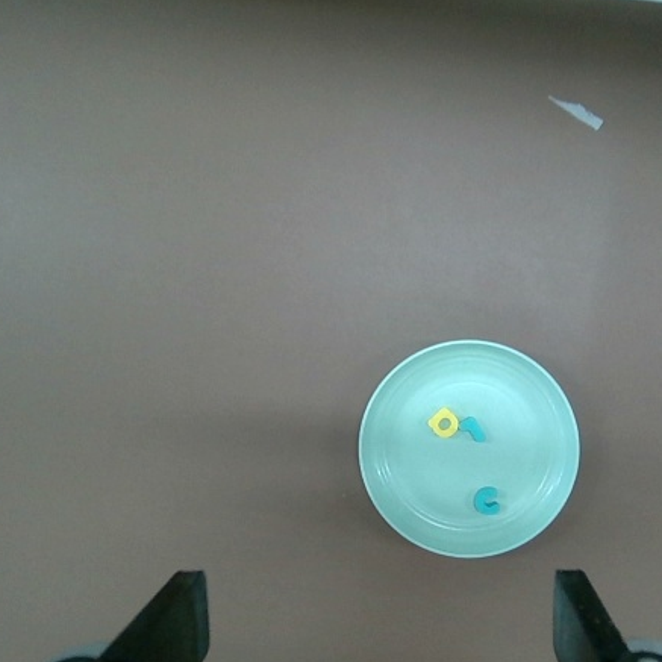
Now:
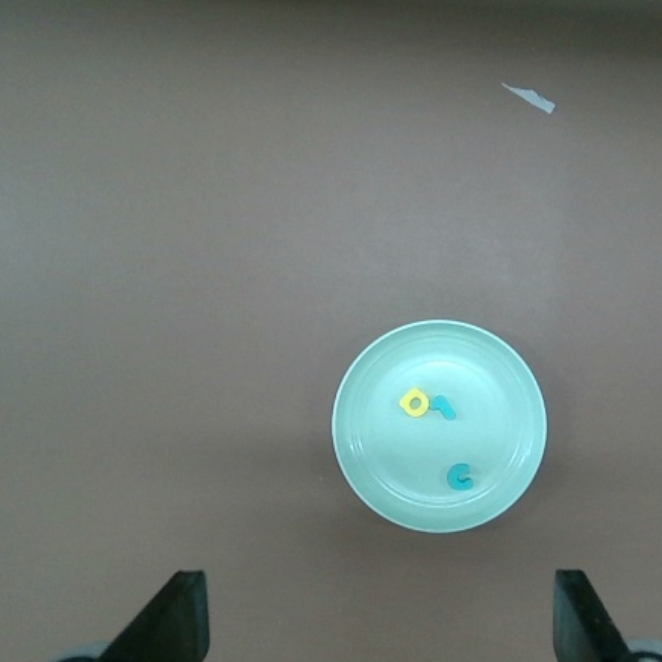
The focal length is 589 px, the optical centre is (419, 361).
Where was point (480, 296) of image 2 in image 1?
[516, 316]
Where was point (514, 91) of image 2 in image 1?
[561, 105]
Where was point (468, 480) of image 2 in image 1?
[495, 505]
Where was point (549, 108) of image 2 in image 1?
[596, 124]
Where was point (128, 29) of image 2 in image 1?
[162, 24]
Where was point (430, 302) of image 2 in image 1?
[464, 320]
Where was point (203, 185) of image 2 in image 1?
[235, 189]
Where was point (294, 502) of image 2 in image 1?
[316, 518]
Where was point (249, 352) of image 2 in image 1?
[275, 363]
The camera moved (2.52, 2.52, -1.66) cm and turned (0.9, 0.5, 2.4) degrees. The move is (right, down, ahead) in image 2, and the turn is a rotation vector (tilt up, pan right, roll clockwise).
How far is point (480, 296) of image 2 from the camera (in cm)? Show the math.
Match in image 1: (516, 316)
Lens distortion: small
Corrected for the turn = (516, 316) rotated by (-0.9, -0.5, -2.4) degrees = (509, 321)
Parallax in x = 509 − 480 = 29 px
Pixels from centre = 509 − 419 = 90 px
Depth = (focal length × move right − pixels from centre × move ahead) / parallax = (589 × 2.52 − 90 × (-1.66)) / 29 = (1484.28 − (-149.4)) / 29 = 1633.68 / 29 = 56.3 cm
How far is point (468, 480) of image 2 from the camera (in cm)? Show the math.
Match in image 1: (495, 505)
Lens distortion: small
Corrected for the turn = (495, 505) rotated by (-0.9, -0.5, -2.4) degrees = (496, 511)
Parallax in y = 511 − 480 = 31 px
Pixels from centre = 511 − 361 = 150 px
Depth = (focal length × move down − pixels from centre × move ahead) / parallax = (589 × 2.52 − 150 × (-1.66)) / 31 = (1484.28 − (-249)) / 31 = 1733.28 / 31 = 55.9 cm
